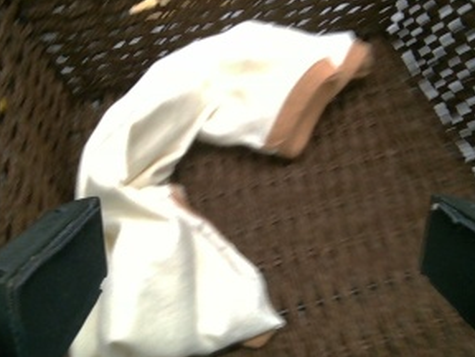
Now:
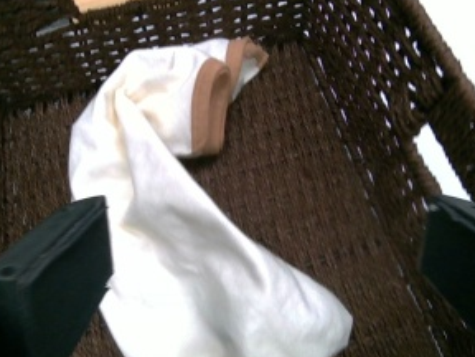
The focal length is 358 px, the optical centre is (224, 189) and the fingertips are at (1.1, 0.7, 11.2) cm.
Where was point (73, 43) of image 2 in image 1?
[156, 27]
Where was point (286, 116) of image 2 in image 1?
[380, 111]
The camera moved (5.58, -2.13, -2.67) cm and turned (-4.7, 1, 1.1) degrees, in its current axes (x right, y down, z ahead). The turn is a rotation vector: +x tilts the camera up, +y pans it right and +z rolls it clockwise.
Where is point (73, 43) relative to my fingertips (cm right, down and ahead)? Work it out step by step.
Same point in image 1: (156, 27)
Lens distortion: small
Without the rotation = (156, 27) rotated by (4.7, -1, -1.1) degrees = (143, -9)
Parallax in x = 143 - 73 = 70 px
Pixels from centre = 143 - 224 = -81 px
Depth = (focal length · move right - pixels from centre · move ahead) / parallax = (358 · 5.58 - (-81) · (-2.67)) / 70 = (1997.64 - 216.27) / 70 = 1781.37 / 70 = 25.4 cm
Right of the camera = (x - centre x) · depth / focal length = (73 - 224) · 25.4 / 358 = -10.7 cm
Down from the camera = (y - centre y) · depth / focal length = (43 - 189) · 25.4 / 358 = -10.4 cm
From the fingertips = (right, down, depth) - fingertips = (-10.7, -10.4, 25.4) - (1.1, 0.7, 11.2) = (-11.8, -11.1, 14.2) cm
Between the fingers? no
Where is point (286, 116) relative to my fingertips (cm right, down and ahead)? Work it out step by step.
Same point in image 1: (380, 111)
Lens distortion: small
Without the rotation = (380, 111) rotated by (4.7, -1, -1.1) degrees = (374, 77)
Parallax in x = 374 - 286 = 88 px
Pixels from centre = 374 - 224 = 150 px
Depth = (focal length · move right - pixels from centre · move ahead) / parallax = (358 · 5.58 - 150 · (-2.67)) / 88 = (1997.64 - (-400.5)) / 88 = 2398.14 / 88 = 27.3 cm
Right of the camera = (x - centre x) · depth / focal length = (286 - 224) · 27.3 / 358 = 4.7 cm
Down from the camera = (y - centre y) · depth / focal length = (116 - 189) · 27.3 / 358 = -5.6 cm
From the fingertips = (right, down, depth) - fingertips = (4.7, -5.6, 27.3) - (1.1, 0.7, 11.2) = (3.6, -6.3, 16.1) cm
Between the fingers? no
